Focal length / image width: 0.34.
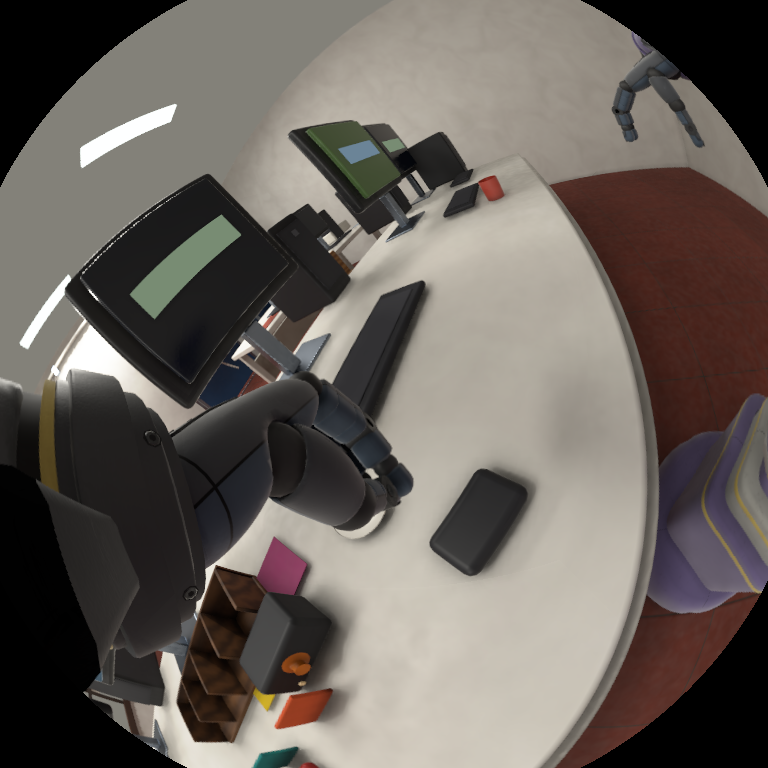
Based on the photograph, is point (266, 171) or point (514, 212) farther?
point (266, 171)

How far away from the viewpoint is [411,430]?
1.269ft

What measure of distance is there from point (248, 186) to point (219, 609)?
236.02 inches

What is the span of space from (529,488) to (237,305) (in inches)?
29.57

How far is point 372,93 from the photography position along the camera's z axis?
189.8 cm

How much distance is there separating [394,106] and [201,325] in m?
3.891

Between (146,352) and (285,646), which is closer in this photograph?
(285,646)

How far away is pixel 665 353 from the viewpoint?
2.181 ft

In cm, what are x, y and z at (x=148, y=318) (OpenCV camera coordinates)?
(-56.3, -15.6, 42.7)

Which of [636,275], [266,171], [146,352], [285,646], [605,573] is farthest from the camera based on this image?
[266,171]

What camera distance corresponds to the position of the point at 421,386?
0.432 m

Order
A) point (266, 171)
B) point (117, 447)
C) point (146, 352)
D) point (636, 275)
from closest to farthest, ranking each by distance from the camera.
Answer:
point (117, 447) → point (146, 352) → point (636, 275) → point (266, 171)

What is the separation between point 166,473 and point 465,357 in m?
0.419

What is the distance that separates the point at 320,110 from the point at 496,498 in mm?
4718

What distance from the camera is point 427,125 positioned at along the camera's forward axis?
2.188 metres

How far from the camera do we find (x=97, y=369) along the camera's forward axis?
2355mm

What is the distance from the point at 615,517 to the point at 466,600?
17.0 centimetres

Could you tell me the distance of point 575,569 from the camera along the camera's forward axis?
0.150 metres

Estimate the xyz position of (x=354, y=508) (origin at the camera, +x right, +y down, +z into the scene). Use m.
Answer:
(-0.010, 0.043, 0.083)

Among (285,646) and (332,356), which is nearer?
(285,646)

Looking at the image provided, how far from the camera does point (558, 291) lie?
0.360 m

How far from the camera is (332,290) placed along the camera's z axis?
3.366 feet

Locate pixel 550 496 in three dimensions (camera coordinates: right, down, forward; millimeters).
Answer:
(171, 116, 212)
